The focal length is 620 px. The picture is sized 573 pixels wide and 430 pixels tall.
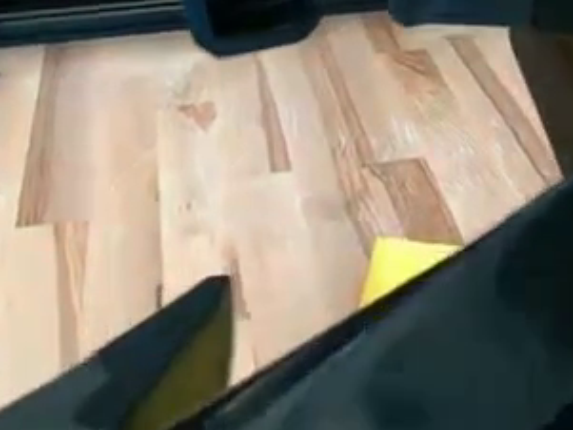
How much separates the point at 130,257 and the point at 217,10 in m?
0.223

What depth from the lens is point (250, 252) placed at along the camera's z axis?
0.370 metres

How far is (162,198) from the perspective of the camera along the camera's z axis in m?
0.401

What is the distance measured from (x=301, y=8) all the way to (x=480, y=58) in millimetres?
365

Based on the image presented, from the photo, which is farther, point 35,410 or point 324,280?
point 324,280

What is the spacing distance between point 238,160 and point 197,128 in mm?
48

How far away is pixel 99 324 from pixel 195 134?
161mm

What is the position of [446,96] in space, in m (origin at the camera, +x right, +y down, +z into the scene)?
(0.123, -0.091, 0.467)

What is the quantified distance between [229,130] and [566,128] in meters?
0.306

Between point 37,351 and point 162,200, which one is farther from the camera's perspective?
point 162,200

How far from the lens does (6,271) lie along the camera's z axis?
0.365m

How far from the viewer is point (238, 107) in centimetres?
46.3

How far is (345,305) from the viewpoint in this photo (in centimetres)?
34.2

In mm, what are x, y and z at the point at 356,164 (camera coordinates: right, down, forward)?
(48, -34, 418)

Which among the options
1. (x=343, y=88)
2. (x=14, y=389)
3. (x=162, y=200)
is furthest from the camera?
(x=343, y=88)

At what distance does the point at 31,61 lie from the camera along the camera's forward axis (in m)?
0.510

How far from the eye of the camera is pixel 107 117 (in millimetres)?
459

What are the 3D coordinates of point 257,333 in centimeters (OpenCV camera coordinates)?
(-1.5, 6.3, 33.2)

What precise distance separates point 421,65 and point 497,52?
69 millimetres

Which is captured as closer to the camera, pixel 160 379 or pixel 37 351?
pixel 160 379

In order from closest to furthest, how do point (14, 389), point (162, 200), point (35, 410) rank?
point (35, 410)
point (14, 389)
point (162, 200)

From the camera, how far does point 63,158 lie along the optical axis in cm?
42.9

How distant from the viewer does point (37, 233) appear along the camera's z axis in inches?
15.11
